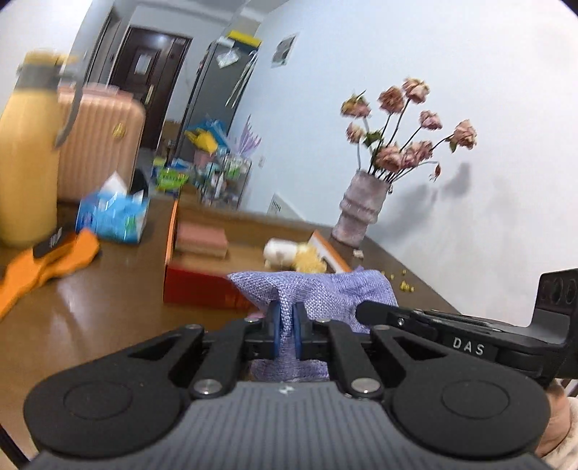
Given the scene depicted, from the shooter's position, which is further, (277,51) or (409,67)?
(277,51)

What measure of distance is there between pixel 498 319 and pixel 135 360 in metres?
0.87

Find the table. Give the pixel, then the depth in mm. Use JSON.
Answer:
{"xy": [108, 325], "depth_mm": 270}

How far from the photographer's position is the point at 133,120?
440 millimetres

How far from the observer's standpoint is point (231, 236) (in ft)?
1.89

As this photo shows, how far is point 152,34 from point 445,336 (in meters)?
5.07

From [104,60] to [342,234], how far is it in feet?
13.59

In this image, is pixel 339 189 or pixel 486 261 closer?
pixel 486 261

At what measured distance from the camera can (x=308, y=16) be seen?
172.4 cm

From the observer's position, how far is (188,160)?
2.92 m

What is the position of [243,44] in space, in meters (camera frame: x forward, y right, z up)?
(2.502, -0.522, 2.302)

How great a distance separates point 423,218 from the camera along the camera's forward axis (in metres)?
0.87

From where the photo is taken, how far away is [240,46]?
8.198ft

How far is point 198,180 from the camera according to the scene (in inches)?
101.32

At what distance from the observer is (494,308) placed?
0.61 m

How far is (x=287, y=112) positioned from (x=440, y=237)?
1.48 m

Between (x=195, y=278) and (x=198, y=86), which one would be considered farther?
(x=198, y=86)

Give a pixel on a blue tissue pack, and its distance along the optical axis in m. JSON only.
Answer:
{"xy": [111, 217], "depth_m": 0.406}

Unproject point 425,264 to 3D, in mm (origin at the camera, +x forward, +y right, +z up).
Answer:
(852, 474, -79)
